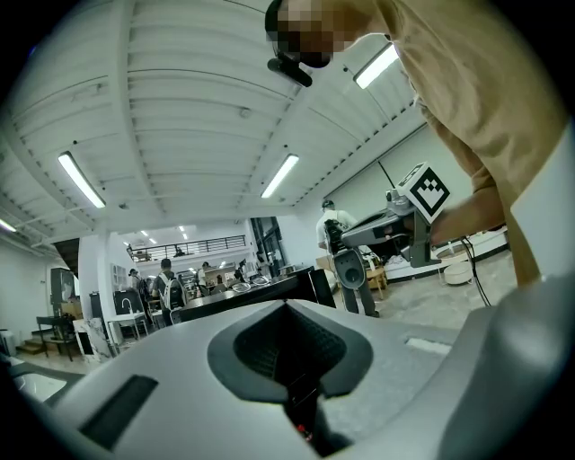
<question>Depth-wise, how much farther is the point at x=244, y=179 than the point at x=203, y=129 in feet? Leave out the unit.</question>
<answer>4.3</answer>
<question>is the point at x=287, y=140 more distant from the lens than the point at x=208, y=191</question>
<answer>no</answer>
<question>Estimate the real-world distance between the point at x=203, y=129 and the point at x=225, y=176. Report lengths in feet. Leave out the unit.</question>
<answer>3.5</answer>
<question>How far into the scene is the point at x=203, y=160, counting from the camera in feet? Leave out the unit.</question>
<answer>6.1</answer>
<question>Estimate the camera's range to the point at x=225, y=176. Report lengths in feet. Leave out the unit.</question>
<answer>8.0</answer>
<question>What's the 3D distance the point at x=203, y=189 to the point at x=287, y=140 in feet? Leave out the unit.</question>
<answer>6.3</answer>
